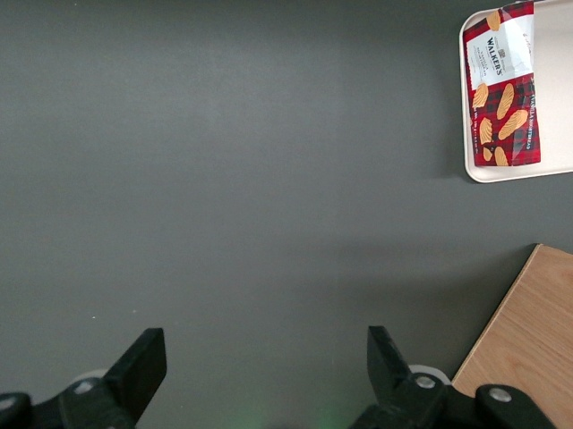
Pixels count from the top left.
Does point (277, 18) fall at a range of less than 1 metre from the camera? Yes
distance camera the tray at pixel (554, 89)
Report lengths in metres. The camera is 0.555 metres from the tray at pixel (554, 89).
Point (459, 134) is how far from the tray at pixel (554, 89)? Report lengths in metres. Close to 0.159 metres.
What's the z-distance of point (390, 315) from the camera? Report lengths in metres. Around 0.634 metres.
